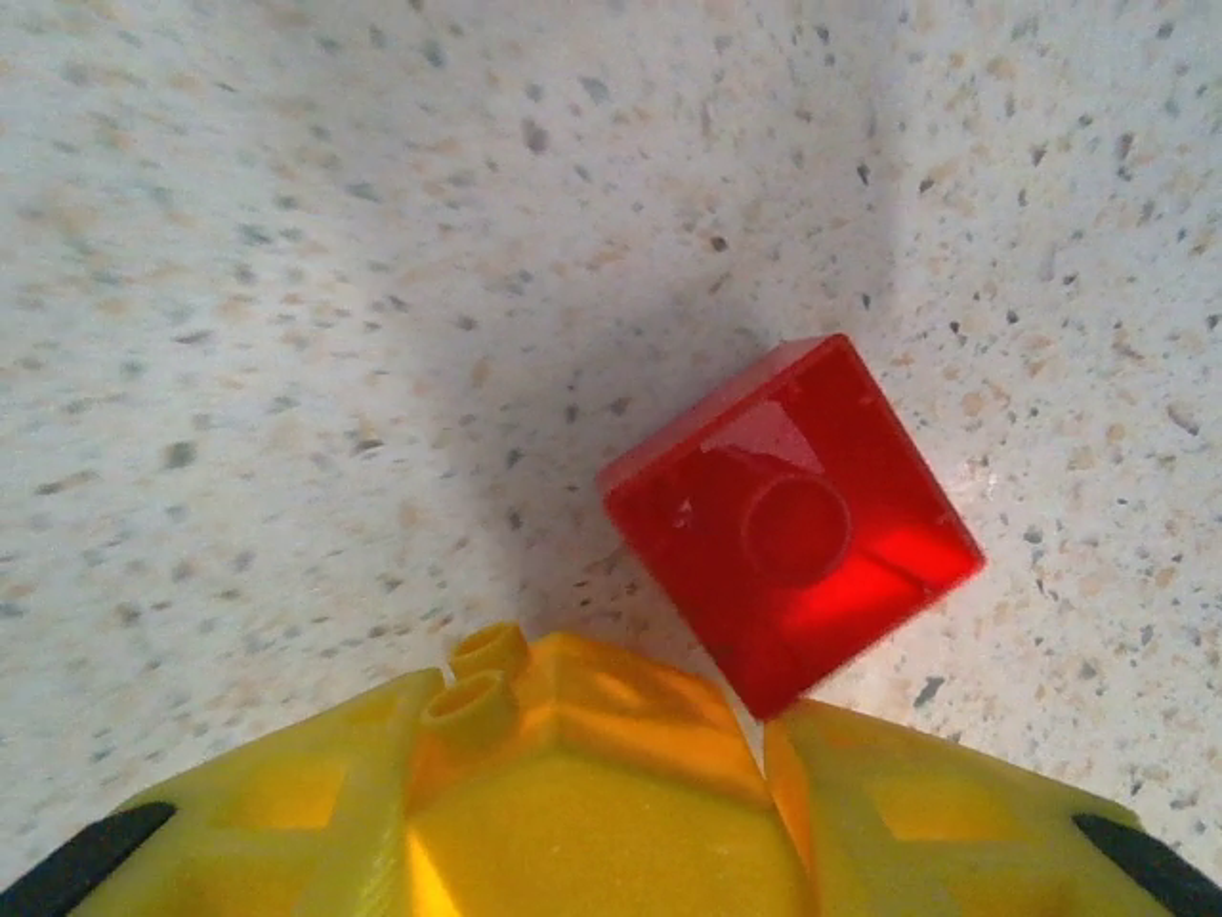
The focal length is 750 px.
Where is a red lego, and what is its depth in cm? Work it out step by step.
Location: (787, 514)
Edge pixels: (675, 601), (910, 437)
Apparent span = sqrt((910 - 675)^2 + (601 - 437)^2) = 287 px
True span: about 3.1 cm
Distance = focal length * true span / apparent span = 750 * 3.1 / 287 = 8.1 cm
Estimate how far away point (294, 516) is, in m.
0.099
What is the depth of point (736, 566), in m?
0.082
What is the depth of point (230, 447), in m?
0.098
